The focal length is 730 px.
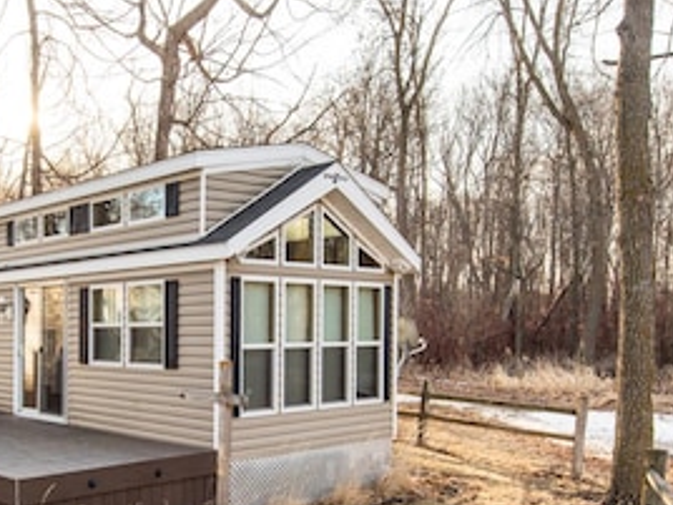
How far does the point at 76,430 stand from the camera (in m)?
8.78

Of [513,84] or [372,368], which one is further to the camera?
[513,84]

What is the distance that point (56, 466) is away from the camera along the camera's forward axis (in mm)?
6463

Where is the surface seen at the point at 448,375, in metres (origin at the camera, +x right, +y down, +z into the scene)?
(3.08, 3.67, 22.28)

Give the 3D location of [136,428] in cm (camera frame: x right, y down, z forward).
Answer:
(-240, 212, 838)

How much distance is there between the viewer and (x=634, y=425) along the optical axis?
8648 millimetres

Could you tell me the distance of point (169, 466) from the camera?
23.1ft

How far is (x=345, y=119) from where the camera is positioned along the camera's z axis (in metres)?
24.4

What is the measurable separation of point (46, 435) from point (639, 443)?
22.1 feet

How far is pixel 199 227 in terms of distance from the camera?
8.47 meters

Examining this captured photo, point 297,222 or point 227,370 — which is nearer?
point 227,370

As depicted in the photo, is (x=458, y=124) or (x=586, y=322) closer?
(x=586, y=322)

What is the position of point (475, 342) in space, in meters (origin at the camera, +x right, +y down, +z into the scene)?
(4.09, 2.91, 24.01)

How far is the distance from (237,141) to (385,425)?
396 inches

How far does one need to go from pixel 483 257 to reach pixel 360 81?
999 cm

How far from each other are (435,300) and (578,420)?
15.7 meters

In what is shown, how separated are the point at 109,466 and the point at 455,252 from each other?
26.3 m

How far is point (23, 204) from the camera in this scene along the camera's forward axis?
35.1ft

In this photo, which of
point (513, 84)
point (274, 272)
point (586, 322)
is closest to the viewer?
point (274, 272)

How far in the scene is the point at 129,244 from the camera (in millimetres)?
9145

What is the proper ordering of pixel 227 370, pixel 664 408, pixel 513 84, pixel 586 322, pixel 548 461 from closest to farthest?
pixel 227 370, pixel 548 461, pixel 664 408, pixel 586 322, pixel 513 84

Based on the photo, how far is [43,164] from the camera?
19.6 meters

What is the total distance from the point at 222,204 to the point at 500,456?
6610 mm
